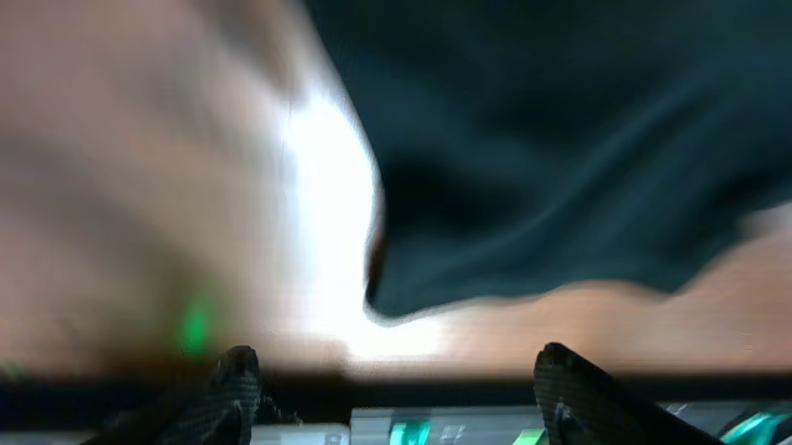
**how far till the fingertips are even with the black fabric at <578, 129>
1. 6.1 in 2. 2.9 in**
2

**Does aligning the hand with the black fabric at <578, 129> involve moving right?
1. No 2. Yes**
2

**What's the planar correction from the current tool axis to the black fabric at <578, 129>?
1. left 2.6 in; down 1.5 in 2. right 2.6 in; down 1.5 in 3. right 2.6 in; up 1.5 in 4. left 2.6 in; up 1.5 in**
3

